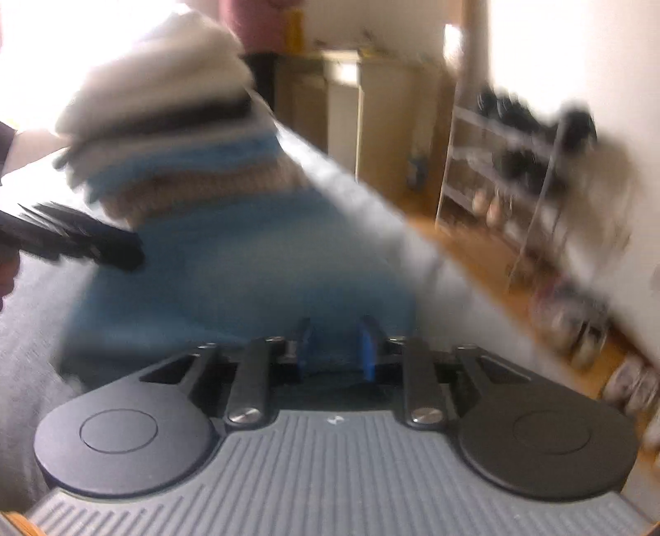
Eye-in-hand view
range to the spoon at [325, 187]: spoon not visible
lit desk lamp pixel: no lit desk lamp visible
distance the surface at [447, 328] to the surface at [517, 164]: 0.85 m
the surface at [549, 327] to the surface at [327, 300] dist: 0.98 m
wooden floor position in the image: [466, 255]
